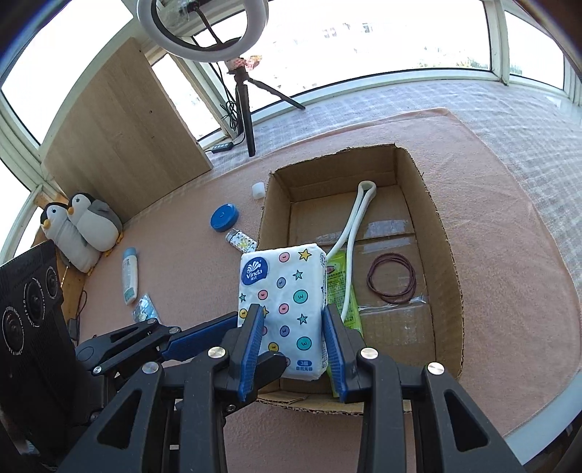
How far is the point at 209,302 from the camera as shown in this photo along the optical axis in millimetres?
295

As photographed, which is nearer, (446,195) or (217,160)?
(446,195)

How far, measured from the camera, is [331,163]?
0.848 ft

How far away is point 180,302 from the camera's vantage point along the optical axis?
31.7cm

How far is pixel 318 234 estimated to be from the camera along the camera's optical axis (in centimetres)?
27.5

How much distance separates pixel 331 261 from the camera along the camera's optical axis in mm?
245

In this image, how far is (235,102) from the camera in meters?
0.428

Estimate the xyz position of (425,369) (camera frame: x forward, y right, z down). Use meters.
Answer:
(0.065, 0.050, 0.044)

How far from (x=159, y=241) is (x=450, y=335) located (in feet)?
1.685

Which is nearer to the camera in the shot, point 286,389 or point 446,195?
point 286,389

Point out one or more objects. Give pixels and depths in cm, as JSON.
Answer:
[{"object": "Vinda tissue pack", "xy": [282, 302], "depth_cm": 12.3}, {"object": "cardboard box", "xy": [445, 254], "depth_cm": 15.5}]

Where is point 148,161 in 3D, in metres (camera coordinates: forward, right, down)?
(0.445, -0.359, -0.229)

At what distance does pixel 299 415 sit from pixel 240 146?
0.536 meters

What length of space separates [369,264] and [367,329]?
7.1cm

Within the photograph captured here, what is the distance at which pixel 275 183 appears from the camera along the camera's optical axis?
0.907ft

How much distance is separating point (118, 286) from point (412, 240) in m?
0.597

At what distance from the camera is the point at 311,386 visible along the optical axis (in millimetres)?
193
